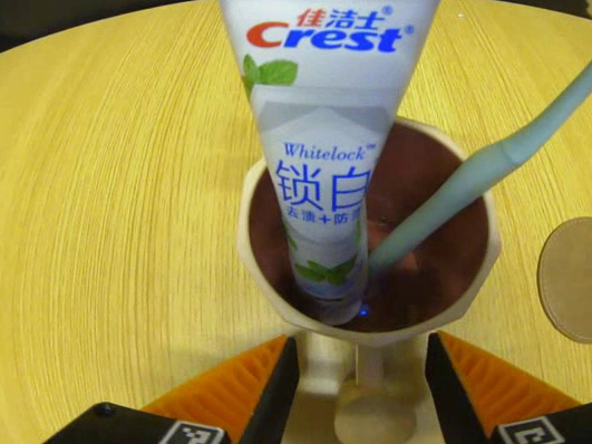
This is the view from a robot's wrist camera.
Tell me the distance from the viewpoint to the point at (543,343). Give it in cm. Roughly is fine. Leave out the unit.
19
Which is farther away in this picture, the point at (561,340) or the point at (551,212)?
point at (551,212)
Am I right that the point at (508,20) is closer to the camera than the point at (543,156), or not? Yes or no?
no
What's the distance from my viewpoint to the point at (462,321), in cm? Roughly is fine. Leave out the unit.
21
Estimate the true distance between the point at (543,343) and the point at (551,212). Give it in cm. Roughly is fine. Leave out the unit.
11
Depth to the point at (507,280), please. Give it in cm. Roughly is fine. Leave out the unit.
21
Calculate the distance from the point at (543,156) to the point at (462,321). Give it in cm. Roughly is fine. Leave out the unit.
17
